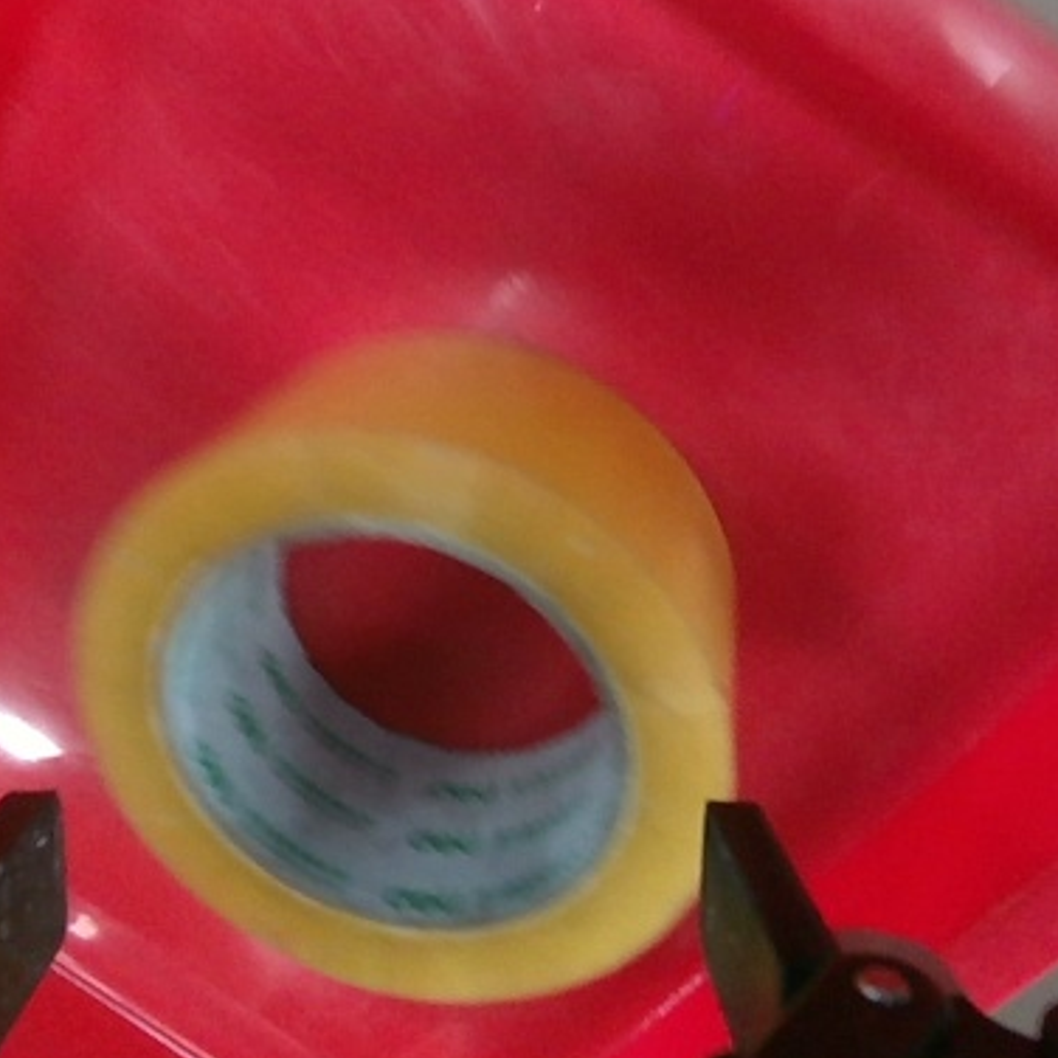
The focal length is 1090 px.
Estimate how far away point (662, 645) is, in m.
0.16
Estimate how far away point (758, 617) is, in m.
0.21
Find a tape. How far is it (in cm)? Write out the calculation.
Pixel: (431, 873)
Opposite edges: (405, 341), (405, 994)
Span in pixels = 994 - 341 = 653 px
Physical span: about 11.8 cm
Depth = focal length * physical span / span in pixels = 1090 * 11.8 / 653 = 19.7 cm
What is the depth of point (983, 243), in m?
0.17
